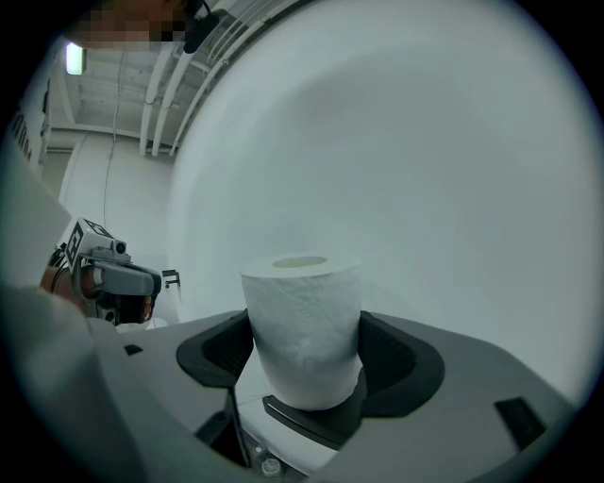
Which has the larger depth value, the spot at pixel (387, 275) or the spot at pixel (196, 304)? the spot at pixel (196, 304)
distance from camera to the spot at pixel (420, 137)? about 11.1 cm
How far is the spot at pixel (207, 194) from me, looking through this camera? about 42.0 cm
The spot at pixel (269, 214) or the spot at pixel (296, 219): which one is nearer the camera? the spot at pixel (296, 219)
